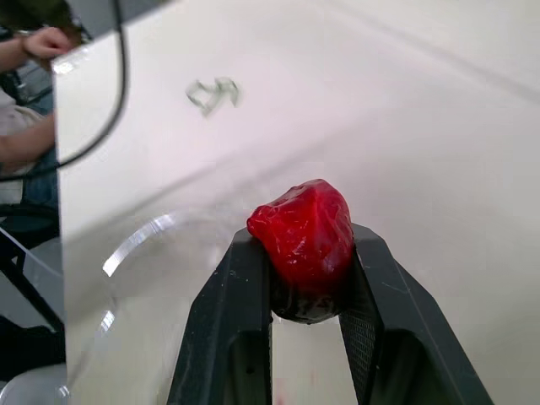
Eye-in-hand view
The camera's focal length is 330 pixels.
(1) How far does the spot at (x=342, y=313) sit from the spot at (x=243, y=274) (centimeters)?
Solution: roughly 2.9 centimeters
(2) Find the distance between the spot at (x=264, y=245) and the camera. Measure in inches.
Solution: roughly 2.9 inches
